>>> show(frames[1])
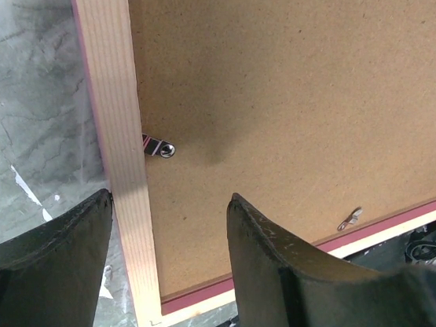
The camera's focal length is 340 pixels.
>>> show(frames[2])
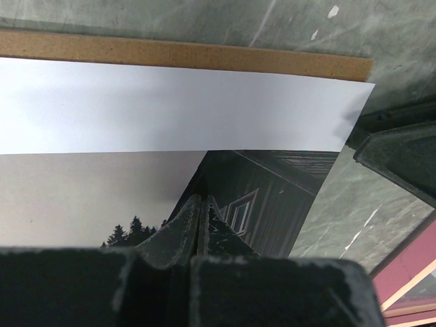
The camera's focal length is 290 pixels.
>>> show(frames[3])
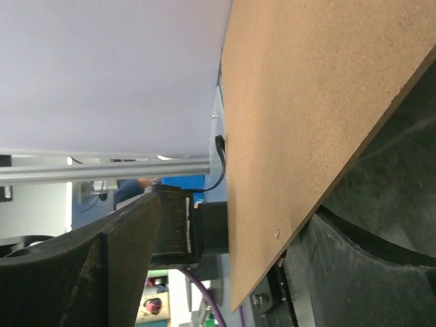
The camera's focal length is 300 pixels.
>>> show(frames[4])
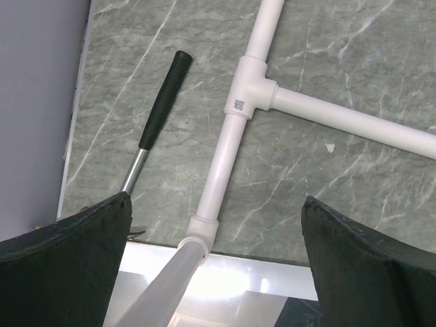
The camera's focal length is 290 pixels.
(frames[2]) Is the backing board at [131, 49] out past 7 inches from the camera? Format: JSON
{"value": false}
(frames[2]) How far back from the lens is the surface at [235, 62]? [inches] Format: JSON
{"value_in": 4.4}
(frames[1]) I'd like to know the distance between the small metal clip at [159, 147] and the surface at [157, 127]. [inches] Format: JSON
{"value_in": 0.4}
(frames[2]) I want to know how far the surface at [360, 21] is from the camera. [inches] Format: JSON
{"value_in": 4.6}
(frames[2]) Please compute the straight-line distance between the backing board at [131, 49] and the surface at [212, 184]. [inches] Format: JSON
{"value_in": 2.9}
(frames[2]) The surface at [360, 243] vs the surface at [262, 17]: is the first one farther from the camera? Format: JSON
{"value": true}
